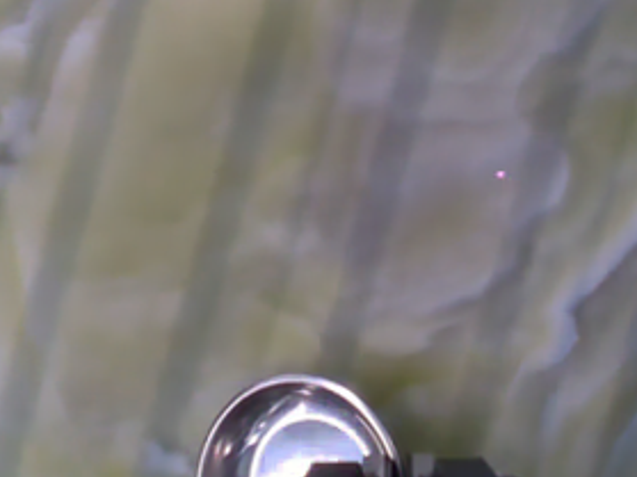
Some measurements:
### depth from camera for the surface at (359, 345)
The surface at (359, 345) lies at roughly 28.3 cm from the camera.

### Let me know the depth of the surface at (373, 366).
The surface at (373, 366) is at a depth of 28.3 cm.

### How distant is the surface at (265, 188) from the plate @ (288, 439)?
The distance from the plate @ (288, 439) to the surface at (265, 188) is 6.7 cm.

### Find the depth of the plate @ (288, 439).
The plate @ (288, 439) is at a depth of 27.1 cm.

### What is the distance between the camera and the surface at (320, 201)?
Looking through the camera, the surface at (320, 201) is about 28.2 cm away.

